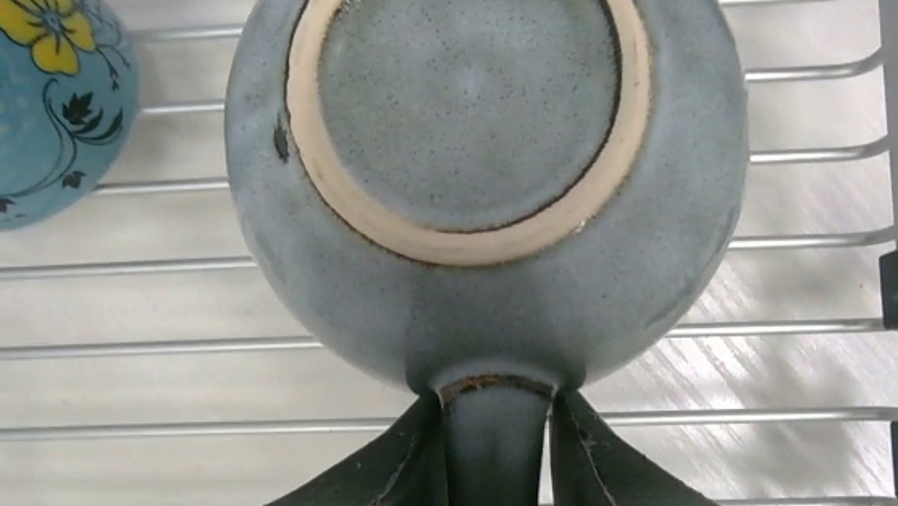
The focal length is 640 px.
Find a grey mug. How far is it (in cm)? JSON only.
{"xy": [470, 80], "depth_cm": 10.5}
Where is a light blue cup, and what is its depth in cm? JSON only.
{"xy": [49, 63], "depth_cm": 15.1}
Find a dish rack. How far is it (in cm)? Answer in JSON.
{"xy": [808, 307], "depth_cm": 20.6}
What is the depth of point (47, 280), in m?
0.22
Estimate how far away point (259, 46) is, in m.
0.11
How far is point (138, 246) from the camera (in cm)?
21.6
